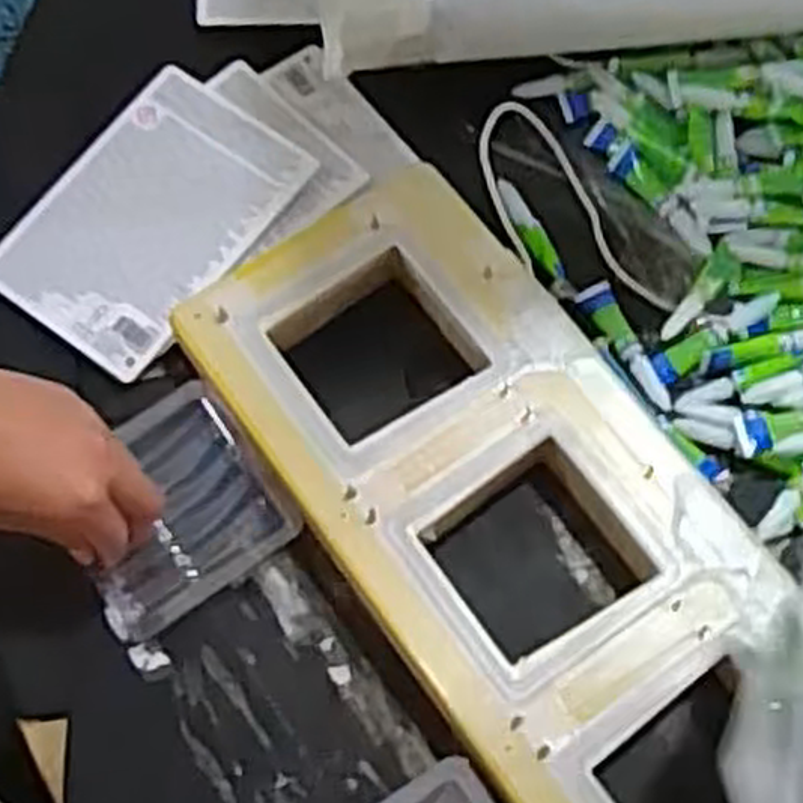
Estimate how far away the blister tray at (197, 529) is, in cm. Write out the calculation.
Endpoints: (109, 627), (293, 505)
True size ~ 11.3 cm
Apparent size = sqrt((293 - 109)**2 + (627 - 505)**2) = 221 px
Focal length ~ 1140 px
Distance = focal length * true size / apparent size = 1140 * 11.3 / 221 = 58.3 cm
